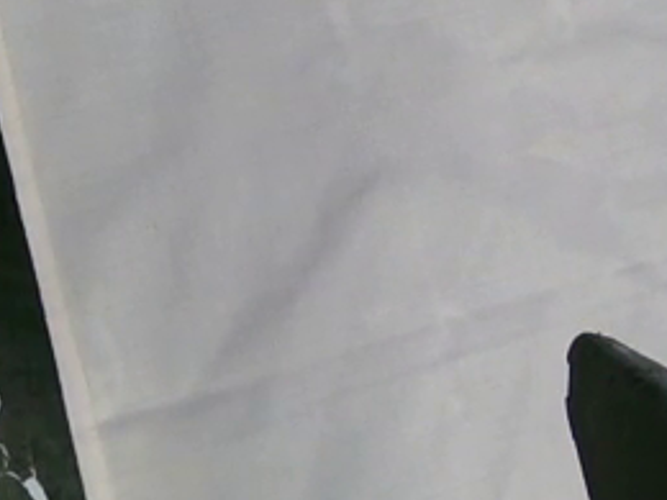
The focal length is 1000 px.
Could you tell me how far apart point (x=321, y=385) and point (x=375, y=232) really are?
6.5cm
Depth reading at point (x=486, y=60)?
42.5cm
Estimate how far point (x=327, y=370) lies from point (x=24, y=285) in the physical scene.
12.1cm
